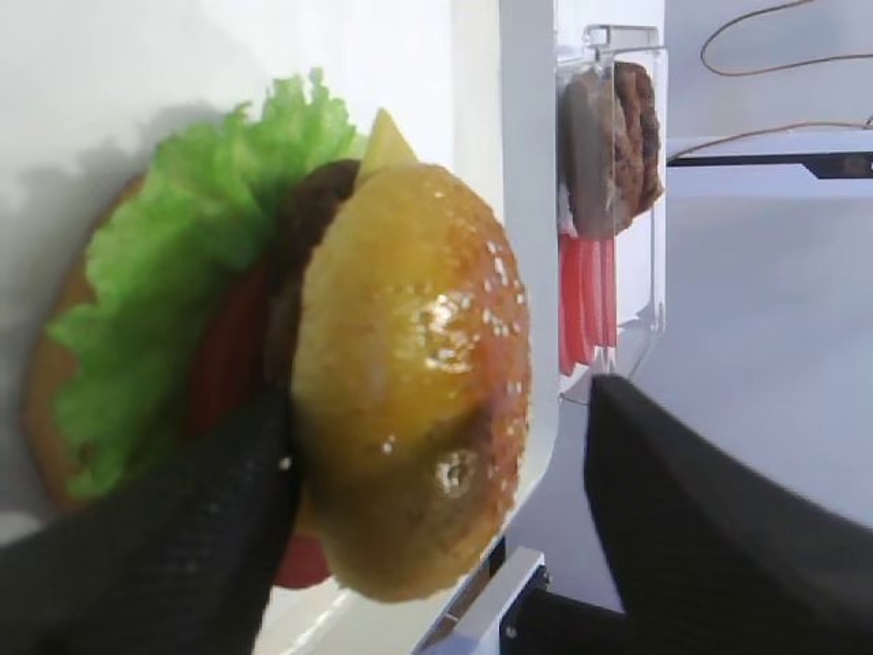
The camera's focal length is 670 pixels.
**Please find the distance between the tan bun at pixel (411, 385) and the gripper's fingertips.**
2.0 centimeters.

